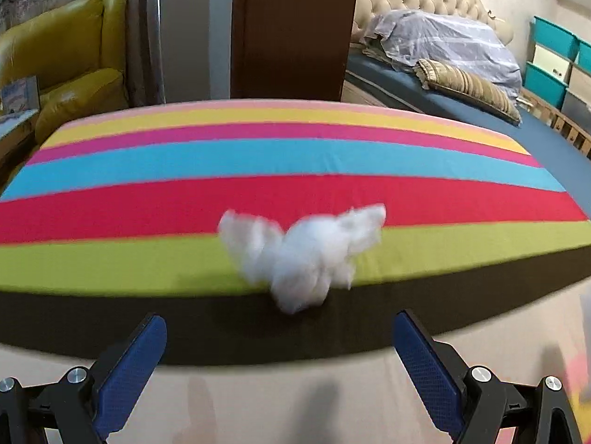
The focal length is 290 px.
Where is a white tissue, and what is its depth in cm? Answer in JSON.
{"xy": [308, 259], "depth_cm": 12.5}
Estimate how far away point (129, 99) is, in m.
1.272
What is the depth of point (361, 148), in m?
0.272
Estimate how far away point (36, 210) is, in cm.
18.7
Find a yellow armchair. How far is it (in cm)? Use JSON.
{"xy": [72, 47], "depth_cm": 80.6}
